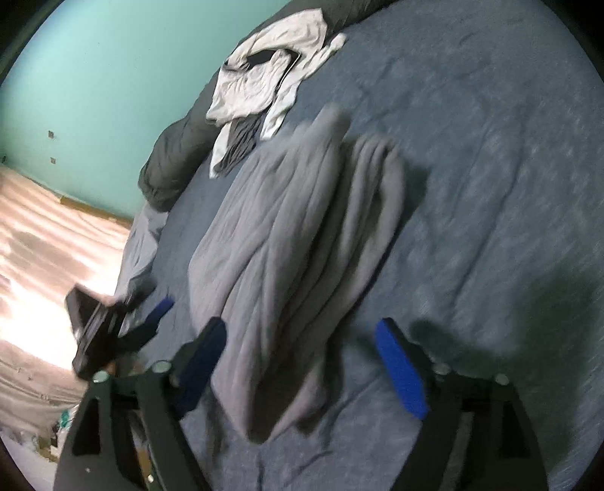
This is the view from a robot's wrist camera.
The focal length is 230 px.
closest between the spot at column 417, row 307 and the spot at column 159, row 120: the spot at column 417, row 307
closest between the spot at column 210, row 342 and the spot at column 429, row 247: the spot at column 210, row 342
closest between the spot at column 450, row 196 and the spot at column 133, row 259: the spot at column 450, row 196
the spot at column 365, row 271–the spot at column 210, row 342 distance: 4.9 inches
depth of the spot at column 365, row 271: 6.9 inches
